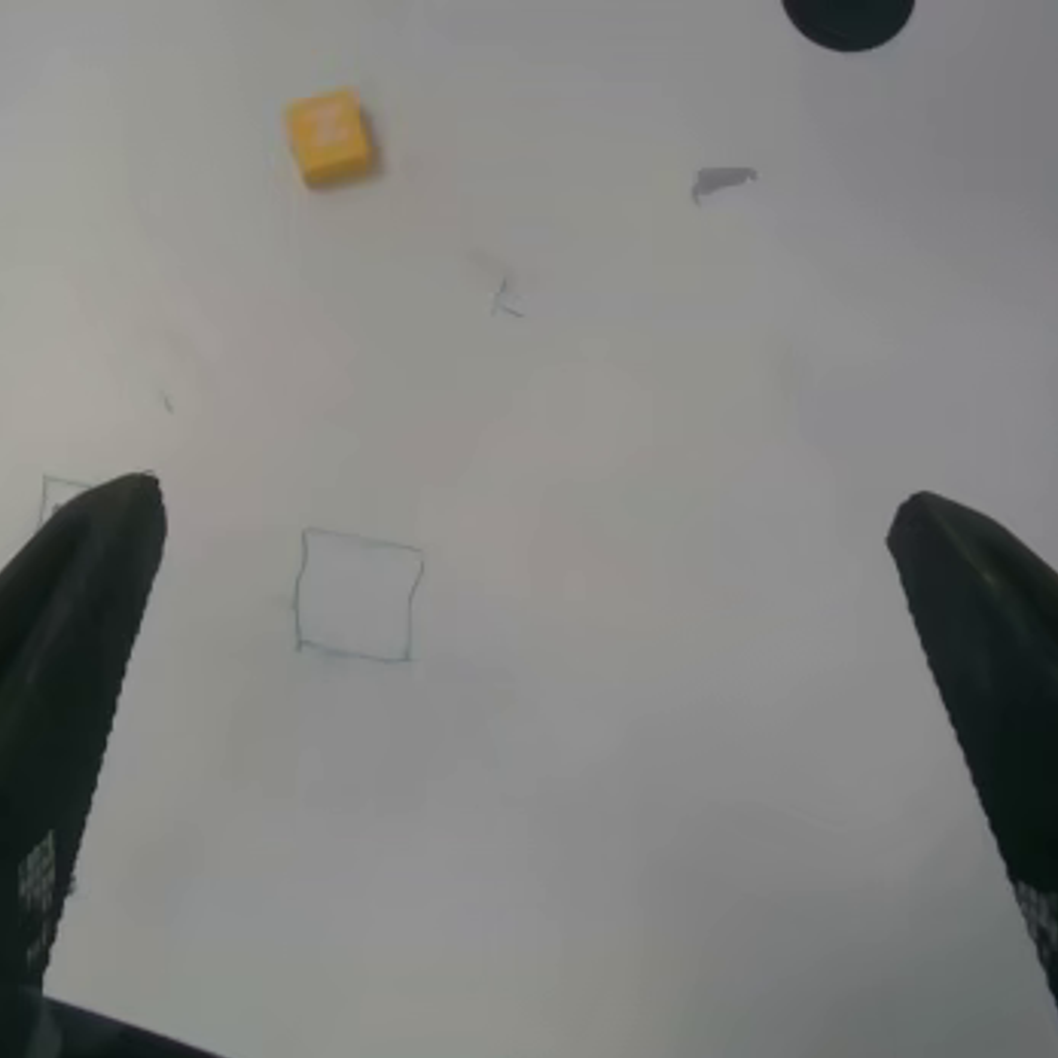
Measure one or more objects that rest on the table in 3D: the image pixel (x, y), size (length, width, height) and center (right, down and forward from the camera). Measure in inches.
1. yellow block: [330, 141]; [1.3, 1.2, 0.6]; [-3.3, -6.3, 16.2] in

